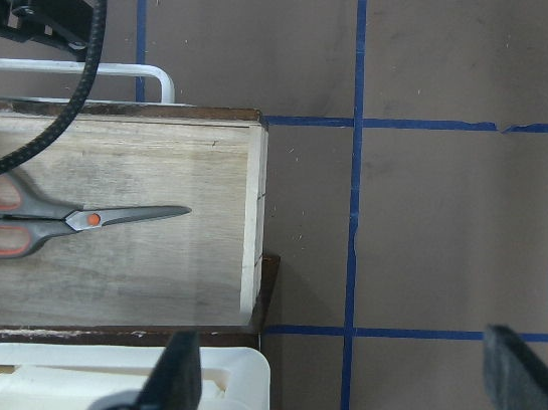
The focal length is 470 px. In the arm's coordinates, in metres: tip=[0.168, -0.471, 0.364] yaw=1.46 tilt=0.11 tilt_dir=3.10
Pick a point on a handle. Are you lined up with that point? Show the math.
Handle: at (5, 238)
Spot straight below the gripper: (320, 224)
Offset right in the image ≈ -0.273 m
Offset up in the image ≈ 0.009 m, ignoring height (the point only appears below the landing spot because of the viewpoint)
Image right, in the arm's axes = (cos(yaw), sin(yaw)) = (cos(1.46), sin(1.46)) = (0.111, 0.994)
Image up, in the arm's axes = (-sin(yaw), cos(yaw)) = (-0.994, 0.111)
Move = offset right × image right + offset up × image up = -0.273 × (0.111, 0.994) + 0.009 × (-0.994, 0.111) = (-0.039, -0.270) m
Goal = tip + move = (0.168, -0.471) + (-0.039, -0.270) = (0.129, -0.741) m
Length of the move = √((-0.039)² + (-0.270)²) = 0.273 m
Lined up (within 0.02 m)? 0.273 ≥ 0.02, so no
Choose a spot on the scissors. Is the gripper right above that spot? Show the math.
Scissors: at (23, 221)
Spot straight below the gripper: (320, 224)
Offset right in the image ≈ -0.254 m
Offset up in the image ≈ 0.023 m
Image right, in the arm's axes = (cos(yaw), sin(yaw)) = (cos(1.46), sin(1.46)) = (0.111, 0.994)
Image up, in the arm's axes = (-sin(yaw), cos(yaw)) = (-0.994, 0.111)
Move = offset right × image right + offset up × image up = -0.254 × (0.111, 0.994) + 0.023 × (-0.994, 0.111) = (-0.051, -0.250) m
Goal = tip + move = (0.168, -0.471) + (-0.051, -0.250) = (0.117, -0.721) m
Length of the move = √((-0.051)² + (-0.250)²) = 0.255 m
Lined up (within 0.02 m)? 0.255 ≥ 0.02, so no
